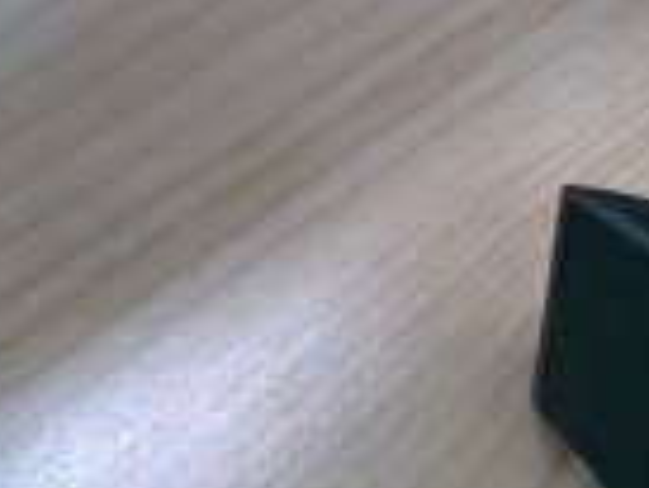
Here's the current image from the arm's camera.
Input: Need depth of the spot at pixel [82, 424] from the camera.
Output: 10.2 centimetres
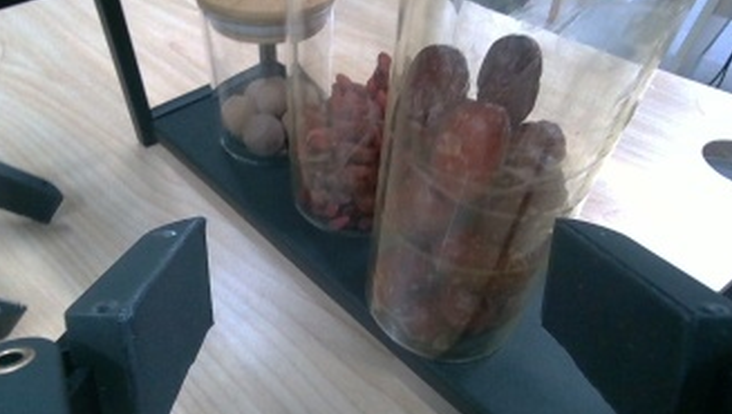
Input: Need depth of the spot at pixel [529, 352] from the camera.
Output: 19.9 centimetres
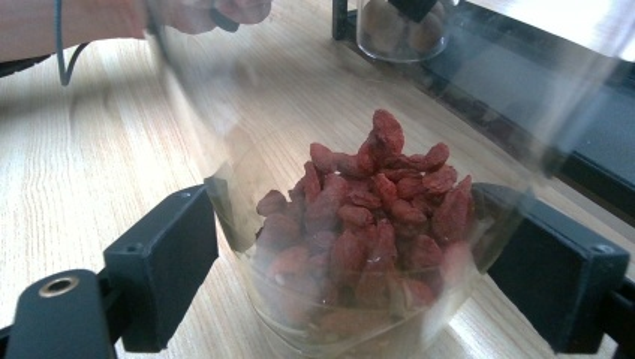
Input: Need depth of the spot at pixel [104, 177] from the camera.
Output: 17.4 centimetres
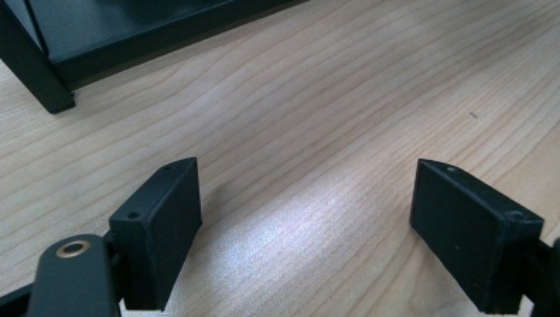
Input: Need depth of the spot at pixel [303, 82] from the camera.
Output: 13.7 centimetres
